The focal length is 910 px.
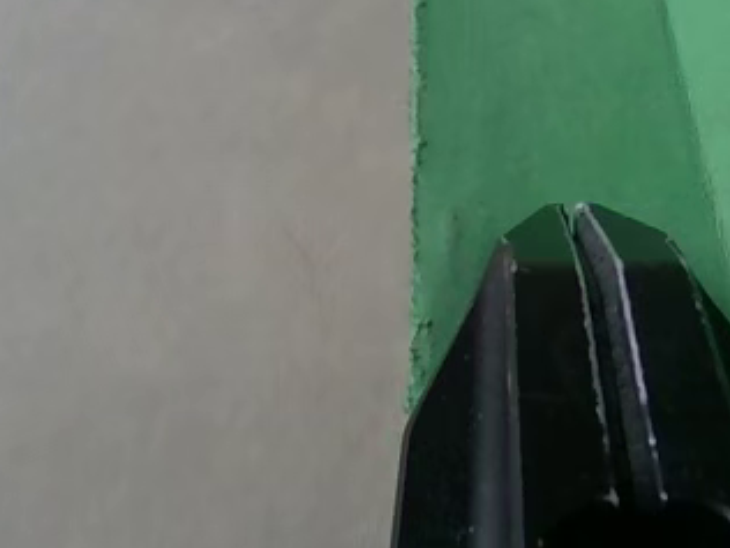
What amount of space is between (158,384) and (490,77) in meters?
0.052

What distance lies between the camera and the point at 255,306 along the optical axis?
104mm

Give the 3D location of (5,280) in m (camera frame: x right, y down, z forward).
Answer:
(-0.040, 0.000, 0.111)

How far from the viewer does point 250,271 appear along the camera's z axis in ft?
0.348

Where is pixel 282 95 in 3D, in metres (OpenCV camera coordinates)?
(-0.010, -0.023, 0.117)

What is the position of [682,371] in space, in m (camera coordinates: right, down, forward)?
(0.023, 0.007, 0.065)

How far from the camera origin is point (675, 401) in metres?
0.063

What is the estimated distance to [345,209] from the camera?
0.108 metres

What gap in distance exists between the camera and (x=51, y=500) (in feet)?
0.320

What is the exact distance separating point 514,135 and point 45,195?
0.057m

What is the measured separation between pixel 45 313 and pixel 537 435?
6.6 centimetres

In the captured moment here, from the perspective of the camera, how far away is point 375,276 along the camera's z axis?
0.103 meters

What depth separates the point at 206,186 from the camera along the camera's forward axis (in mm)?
113

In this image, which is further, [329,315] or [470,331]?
[329,315]

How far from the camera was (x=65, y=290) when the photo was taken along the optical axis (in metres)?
0.109

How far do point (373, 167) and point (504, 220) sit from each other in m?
0.019

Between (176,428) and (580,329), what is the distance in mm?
47

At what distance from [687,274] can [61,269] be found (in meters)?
0.071

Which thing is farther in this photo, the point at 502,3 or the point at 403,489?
the point at 502,3

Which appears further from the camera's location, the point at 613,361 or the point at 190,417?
the point at 190,417

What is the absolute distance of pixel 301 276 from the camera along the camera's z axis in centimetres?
10.4
